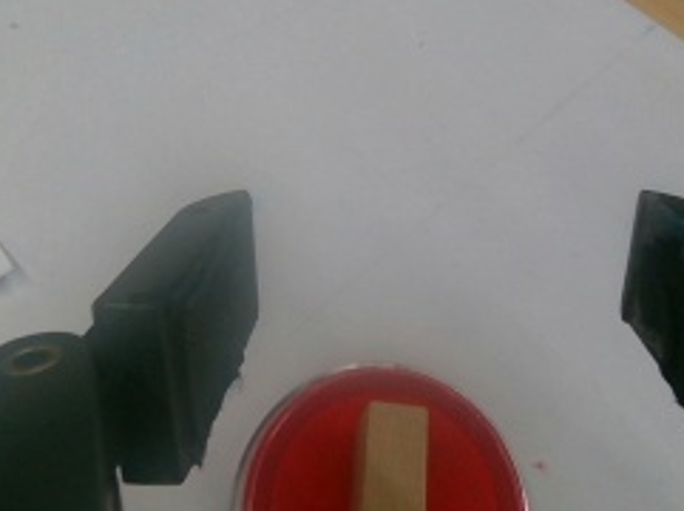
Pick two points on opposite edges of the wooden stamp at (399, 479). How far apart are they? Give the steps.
True size ≈ 1.6 cm
Edge pixels: (357, 478), (425, 480)
Apparent size = √((425 − 357)² + (480 − 478)²) = 68 px
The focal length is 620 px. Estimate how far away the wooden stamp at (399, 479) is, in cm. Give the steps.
Distance from the camera = focal length × true size / apparent size = 620 × 1.6 / 68 = 14.6 cm
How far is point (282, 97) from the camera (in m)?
0.256
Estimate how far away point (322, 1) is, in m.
0.299
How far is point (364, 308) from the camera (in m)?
0.209
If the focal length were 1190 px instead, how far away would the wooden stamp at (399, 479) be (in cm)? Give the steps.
Distance from the camera = focal length × true size / apparent size = 1190 × 1.6 / 68 = 28.0 cm
